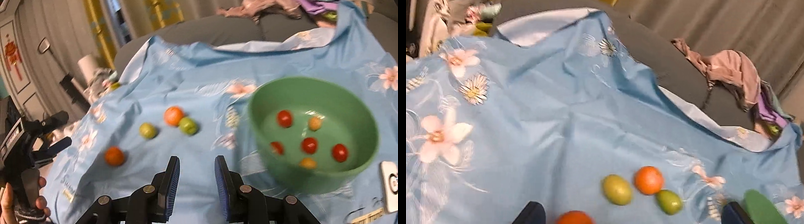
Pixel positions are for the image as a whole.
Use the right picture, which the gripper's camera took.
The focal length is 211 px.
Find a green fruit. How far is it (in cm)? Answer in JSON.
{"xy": [668, 201], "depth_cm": 31.5}
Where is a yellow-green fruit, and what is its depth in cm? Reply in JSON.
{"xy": [617, 190], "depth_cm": 26.8}
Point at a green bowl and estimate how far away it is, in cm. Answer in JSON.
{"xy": [769, 218], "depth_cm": 38.3}
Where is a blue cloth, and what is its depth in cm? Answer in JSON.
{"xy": [525, 111], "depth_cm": 28.5}
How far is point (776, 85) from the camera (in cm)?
129.6
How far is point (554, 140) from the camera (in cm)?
26.6
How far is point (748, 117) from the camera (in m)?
0.796
